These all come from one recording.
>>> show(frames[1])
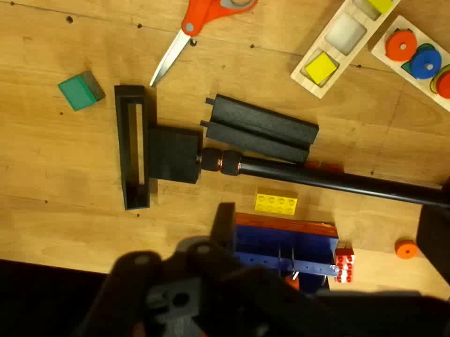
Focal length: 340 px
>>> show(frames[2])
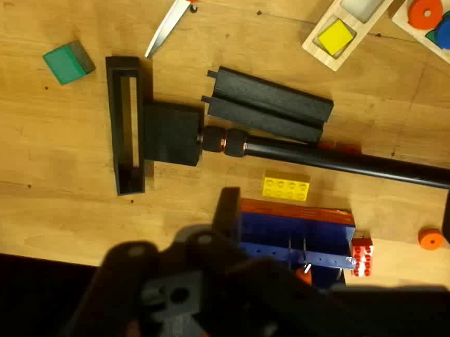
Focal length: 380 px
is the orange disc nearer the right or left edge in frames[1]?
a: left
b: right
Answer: b
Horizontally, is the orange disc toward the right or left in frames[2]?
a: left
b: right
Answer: b
